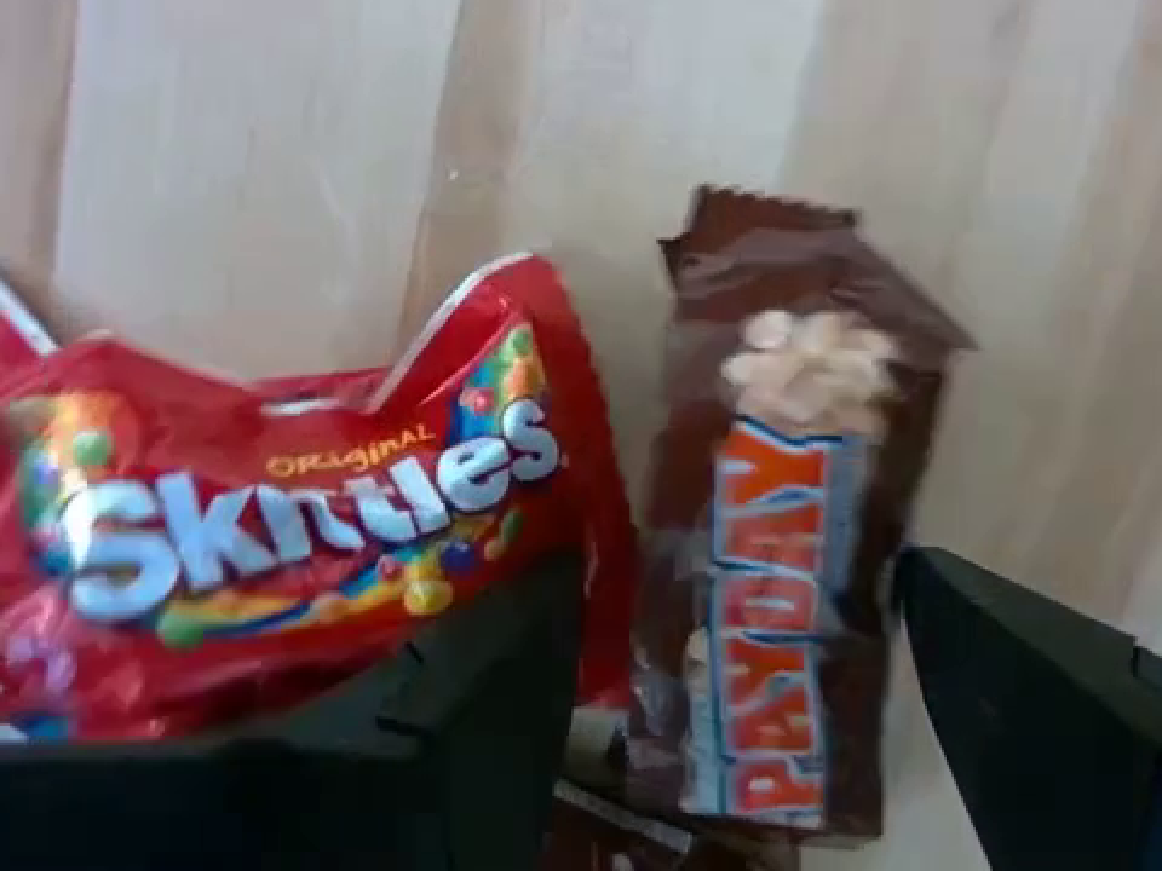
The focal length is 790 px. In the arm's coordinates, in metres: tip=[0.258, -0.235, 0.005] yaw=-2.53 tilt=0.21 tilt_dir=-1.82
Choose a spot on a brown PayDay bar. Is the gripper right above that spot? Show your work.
Brown PayDay bar: pixel (778, 557)
Where the gripper would land: (747, 580)
Gap right in the image ≈ 0.001 m
Gap up in the image ≈ 0.008 m
Image right, in the arm's axes = (cos(yaw), sin(yaw)) = (cos(-2.53), sin(-2.53)) = (-0.819, -0.574)
Image up, in the arm's axes = (-sin(yaw), cos(yaw)) = (0.574, -0.819)
Move = gap right × image right + gap up × image up = 0.001 × (-0.819, -0.574) + 0.008 × (0.574, -0.819) = (0.004, -0.007) m
Target = tip + move = (0.258, -0.235) + (0.004, -0.007) = (0.262, -0.242) m
Distance to move = √(0.004² + (-0.007)²) = 0.008 m
Lined up (within 0.02 m)? 0.008 < 0.02, so yes
